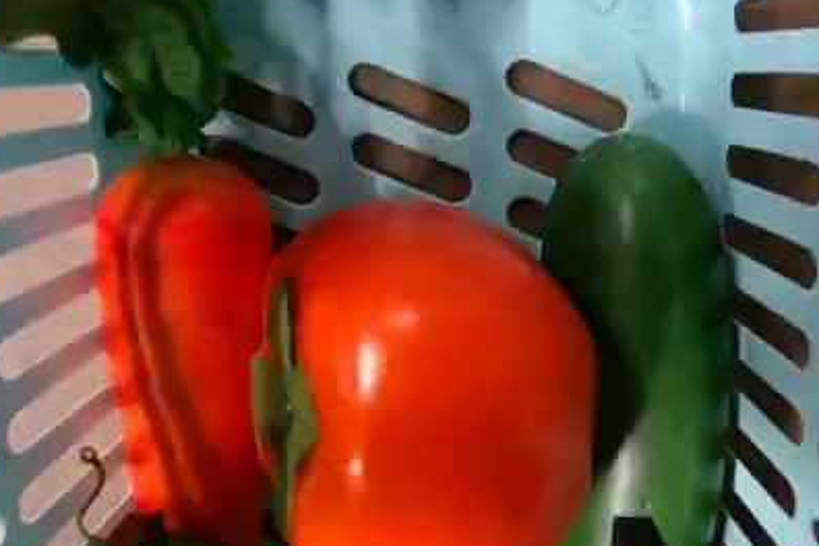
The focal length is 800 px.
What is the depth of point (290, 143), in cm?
21.5
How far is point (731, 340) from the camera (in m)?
0.19
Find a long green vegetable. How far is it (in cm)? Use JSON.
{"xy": [640, 367], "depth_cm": 18.2}
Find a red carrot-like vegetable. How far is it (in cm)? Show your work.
Pixel: (183, 348)
Endpoints: (185, 156), (185, 530)
Apparent size = 530 - 156 = 374 px
True size: about 9.2 cm
Distance from the camera = focal length * true size / apparent size = 800 * 9.2 / 374 = 19.7 cm
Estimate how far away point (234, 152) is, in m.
0.21
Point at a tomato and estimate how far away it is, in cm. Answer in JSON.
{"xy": [433, 400], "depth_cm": 14.8}
